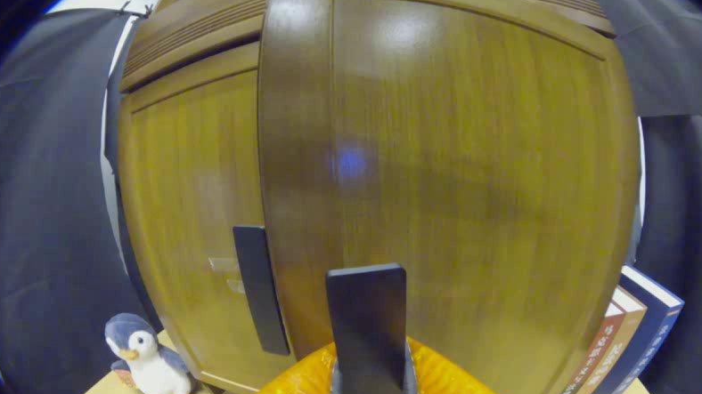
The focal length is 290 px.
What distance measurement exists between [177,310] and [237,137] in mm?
279

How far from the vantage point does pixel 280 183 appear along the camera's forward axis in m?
0.136

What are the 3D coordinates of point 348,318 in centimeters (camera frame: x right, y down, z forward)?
(-0.1, 5.3, 10.1)

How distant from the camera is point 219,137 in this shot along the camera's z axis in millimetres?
244

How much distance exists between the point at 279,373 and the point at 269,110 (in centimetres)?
34.0

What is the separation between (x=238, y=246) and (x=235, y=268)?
70 millimetres

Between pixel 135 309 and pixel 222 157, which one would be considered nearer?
pixel 222 157

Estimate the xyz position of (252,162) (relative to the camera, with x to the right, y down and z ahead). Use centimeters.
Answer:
(-8.7, -3.6, 24.0)

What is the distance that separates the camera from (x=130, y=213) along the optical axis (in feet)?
0.961

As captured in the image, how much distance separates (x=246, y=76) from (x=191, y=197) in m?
0.146

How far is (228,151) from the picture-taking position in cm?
24.4

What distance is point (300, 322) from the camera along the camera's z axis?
14.6 centimetres

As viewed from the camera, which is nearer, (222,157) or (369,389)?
(369,389)

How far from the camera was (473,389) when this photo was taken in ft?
0.239

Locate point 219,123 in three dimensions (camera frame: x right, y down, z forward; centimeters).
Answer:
(-12.4, -8.3, 24.2)

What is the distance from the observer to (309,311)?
0.479 feet

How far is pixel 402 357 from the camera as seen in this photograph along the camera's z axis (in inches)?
4.05

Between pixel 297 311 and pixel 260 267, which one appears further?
pixel 260 267

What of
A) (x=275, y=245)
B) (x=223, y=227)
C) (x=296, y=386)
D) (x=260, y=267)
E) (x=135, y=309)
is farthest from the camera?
(x=135, y=309)

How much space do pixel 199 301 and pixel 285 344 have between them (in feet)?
0.476

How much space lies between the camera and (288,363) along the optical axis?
0.276 m

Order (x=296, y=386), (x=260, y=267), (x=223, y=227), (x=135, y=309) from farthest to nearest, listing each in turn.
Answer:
(x=135, y=309) > (x=223, y=227) > (x=260, y=267) > (x=296, y=386)

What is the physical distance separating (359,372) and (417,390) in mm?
32
